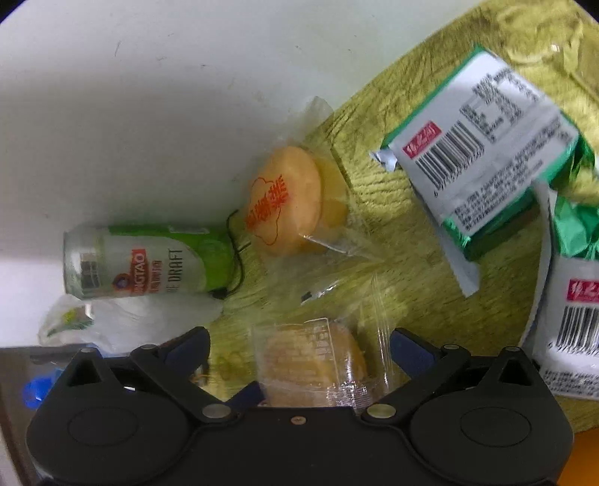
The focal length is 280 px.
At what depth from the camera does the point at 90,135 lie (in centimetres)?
11.6

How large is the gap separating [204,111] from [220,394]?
307 millimetres

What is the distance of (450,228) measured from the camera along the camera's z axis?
0.314ft

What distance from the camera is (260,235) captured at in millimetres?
164

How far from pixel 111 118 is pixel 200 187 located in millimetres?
100

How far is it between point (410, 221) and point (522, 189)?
0.229 feet

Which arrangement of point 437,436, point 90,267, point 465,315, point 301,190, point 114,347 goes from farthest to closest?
point 114,347 → point 90,267 → point 301,190 → point 465,315 → point 437,436

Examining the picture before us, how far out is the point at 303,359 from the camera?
14.7 centimetres

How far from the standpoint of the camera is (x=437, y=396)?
0.208ft

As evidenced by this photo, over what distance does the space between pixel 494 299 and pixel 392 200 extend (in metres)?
0.08

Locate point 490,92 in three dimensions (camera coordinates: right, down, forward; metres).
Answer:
(0.072, -0.064, 0.073)

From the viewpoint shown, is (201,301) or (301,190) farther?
(201,301)

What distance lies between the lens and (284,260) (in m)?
0.21

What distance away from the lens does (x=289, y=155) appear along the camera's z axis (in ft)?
0.50

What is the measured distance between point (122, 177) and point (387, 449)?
20.7 cm

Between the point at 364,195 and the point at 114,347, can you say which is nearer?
the point at 364,195

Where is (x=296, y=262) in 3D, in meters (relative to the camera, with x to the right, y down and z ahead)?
(-0.003, 0.000, 0.203)

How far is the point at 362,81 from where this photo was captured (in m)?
0.15

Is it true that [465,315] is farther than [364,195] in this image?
No

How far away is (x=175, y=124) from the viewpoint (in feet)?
0.46

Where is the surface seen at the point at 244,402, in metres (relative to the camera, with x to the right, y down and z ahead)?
(-0.042, 0.106, 0.191)

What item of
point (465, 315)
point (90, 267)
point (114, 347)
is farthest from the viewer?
point (114, 347)

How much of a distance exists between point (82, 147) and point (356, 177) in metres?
0.17
